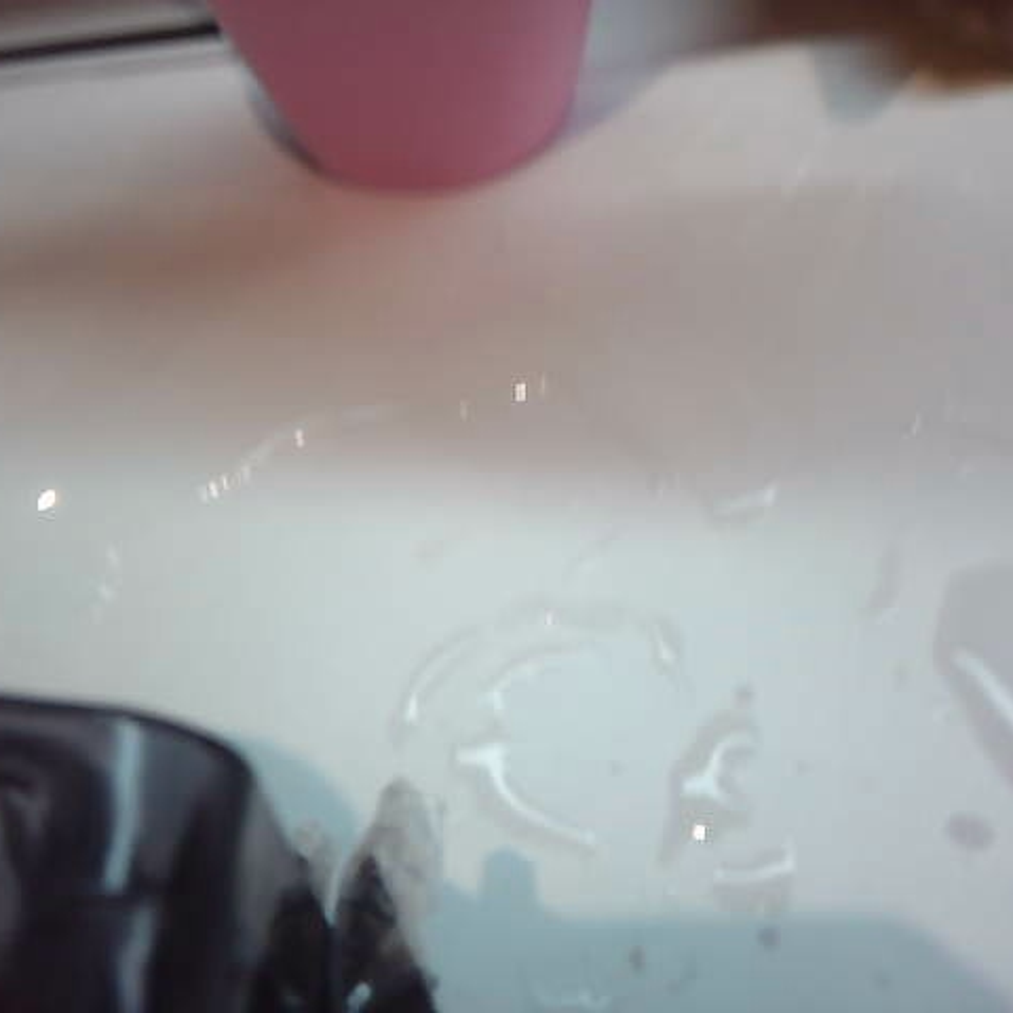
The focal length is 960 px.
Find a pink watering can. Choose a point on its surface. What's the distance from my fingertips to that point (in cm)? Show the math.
Where the fingertips would meet: pixel (331, 877), depth ~ 9.6 cm
Pink watering can: pixel (402, 93), depth ~ 24.5 cm
Forward = object depth - fingertip depth = 24.5 - 9.6 = 14.9 cm
Right of the fingertips ~ 0.4 cm
Down from the fingertips ~ -14.1 cm
Total distance = sqrt(forward**2 + right**2 + down**2) = sqrt(14.9**2 + 0.4**2 + (-14.1)**2) = 20.5 cm
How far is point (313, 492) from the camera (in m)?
0.215
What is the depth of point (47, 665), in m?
0.204
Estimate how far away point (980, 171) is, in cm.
22.2
